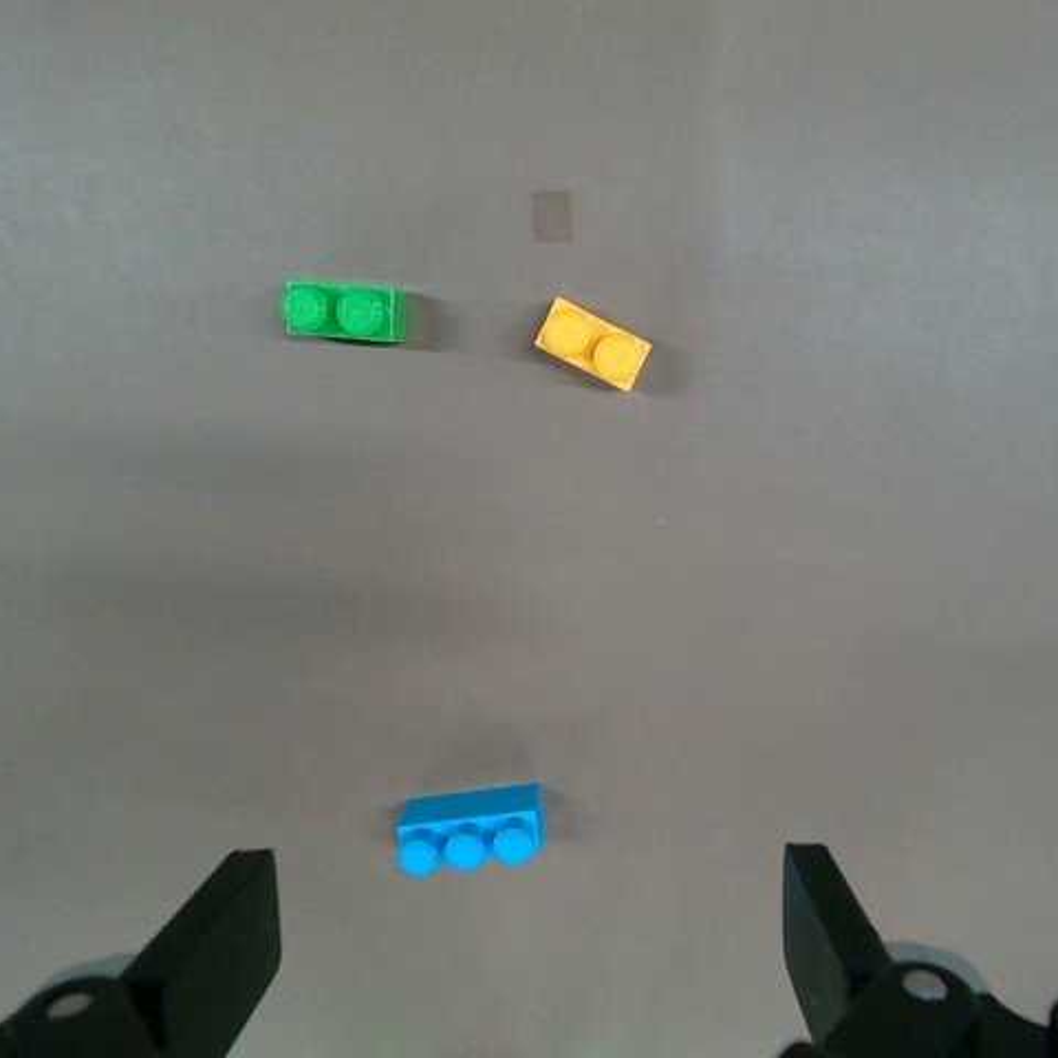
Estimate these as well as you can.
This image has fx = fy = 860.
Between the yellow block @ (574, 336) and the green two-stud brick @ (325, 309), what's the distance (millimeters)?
roughly 143 millimeters
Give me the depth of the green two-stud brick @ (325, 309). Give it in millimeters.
Estimated at 487 millimeters.
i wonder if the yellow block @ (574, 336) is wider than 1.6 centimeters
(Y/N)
Y
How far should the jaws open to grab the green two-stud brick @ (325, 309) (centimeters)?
Close to 3.2 centimeters.
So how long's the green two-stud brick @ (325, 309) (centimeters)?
Estimated 7.1 centimeters.
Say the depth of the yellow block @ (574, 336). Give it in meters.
0.491 meters or so.
